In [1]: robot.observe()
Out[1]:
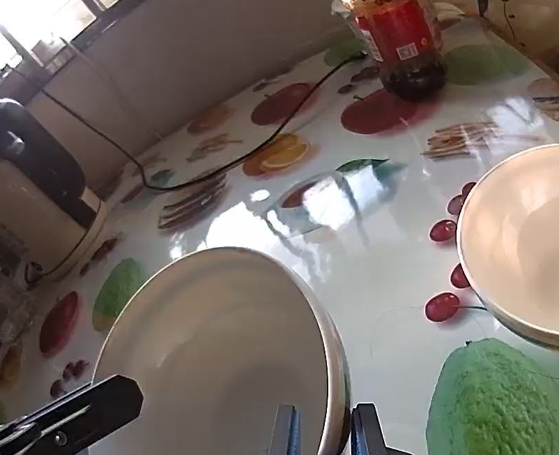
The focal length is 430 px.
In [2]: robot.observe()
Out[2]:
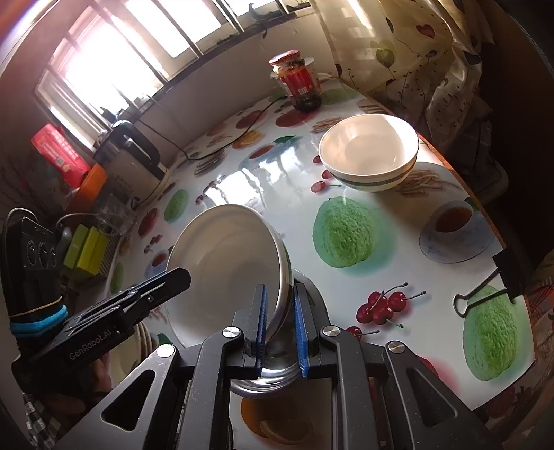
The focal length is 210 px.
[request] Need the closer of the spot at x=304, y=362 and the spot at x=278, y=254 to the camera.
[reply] The spot at x=304, y=362 is nearer the lens.
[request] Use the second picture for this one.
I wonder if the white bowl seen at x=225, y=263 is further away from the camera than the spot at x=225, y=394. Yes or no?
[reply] yes
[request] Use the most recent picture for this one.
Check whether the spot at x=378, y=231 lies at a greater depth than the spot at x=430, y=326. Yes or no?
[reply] yes
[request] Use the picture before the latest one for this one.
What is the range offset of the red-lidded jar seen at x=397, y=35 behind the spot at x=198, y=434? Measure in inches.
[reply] Around 7.3 inches, I think.
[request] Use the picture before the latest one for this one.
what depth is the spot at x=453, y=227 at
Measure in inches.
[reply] 10.4 inches or so.
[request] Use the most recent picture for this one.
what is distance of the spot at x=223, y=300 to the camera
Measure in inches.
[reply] About 6.3 inches.
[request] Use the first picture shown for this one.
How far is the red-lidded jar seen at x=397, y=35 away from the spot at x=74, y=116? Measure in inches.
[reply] Approximately 20.7 inches.
